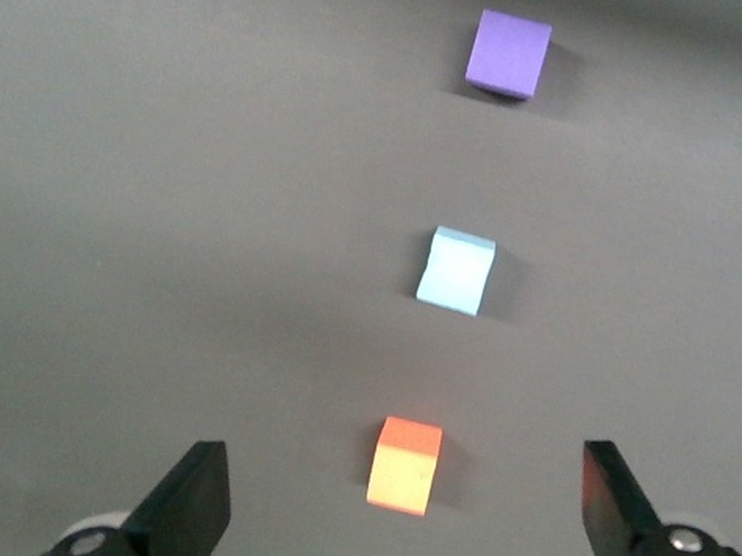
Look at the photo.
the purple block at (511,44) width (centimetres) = 6.0
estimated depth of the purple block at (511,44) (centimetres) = 51.7
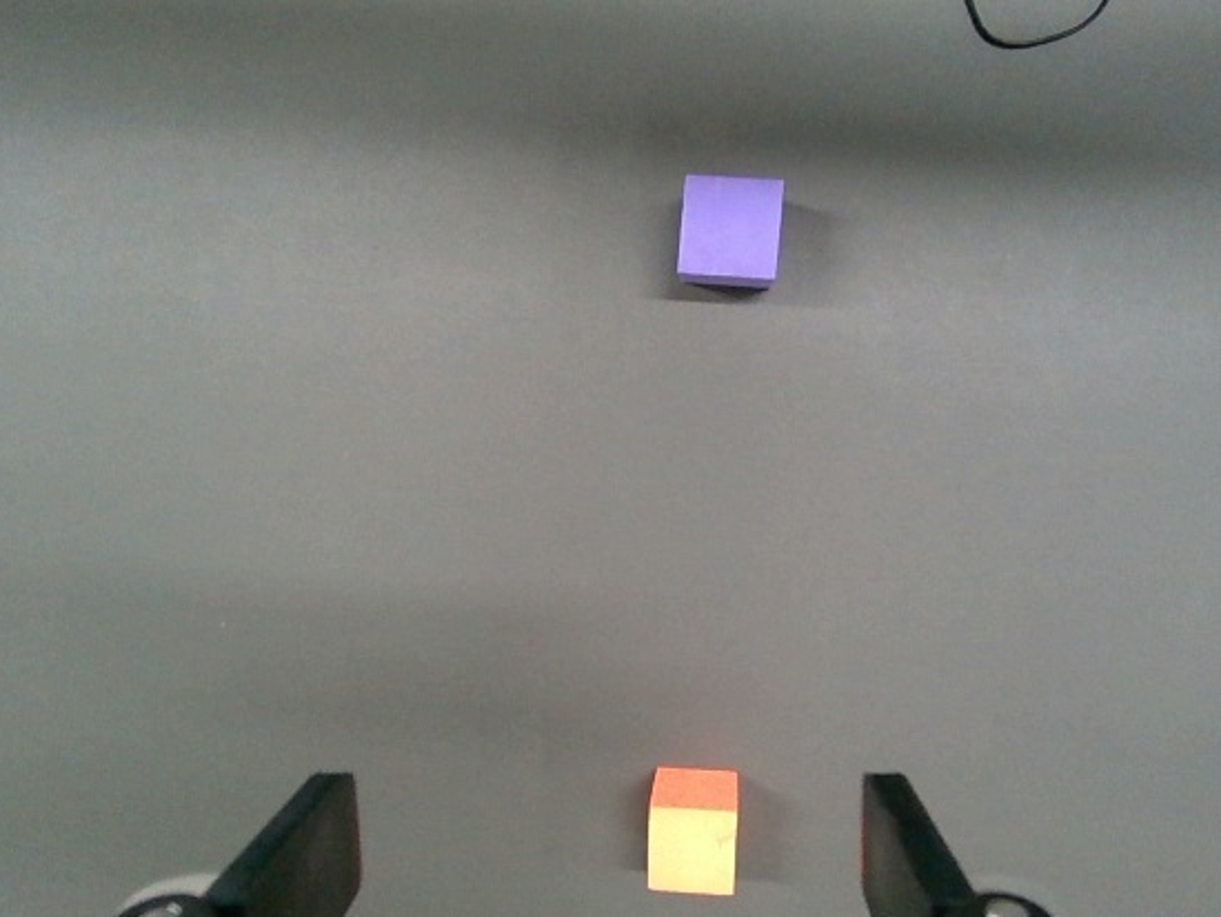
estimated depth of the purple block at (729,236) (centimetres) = 52.9
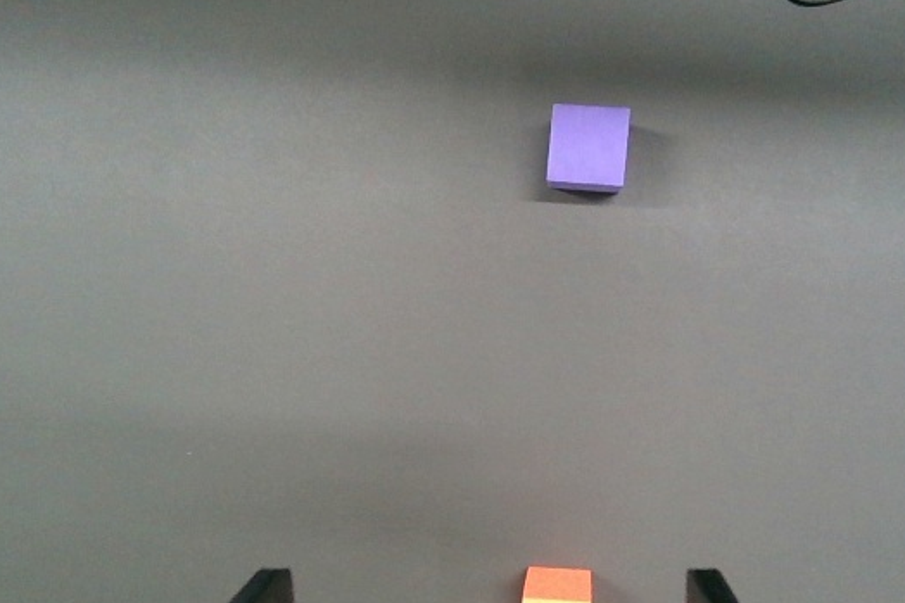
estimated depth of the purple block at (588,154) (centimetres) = 52.6
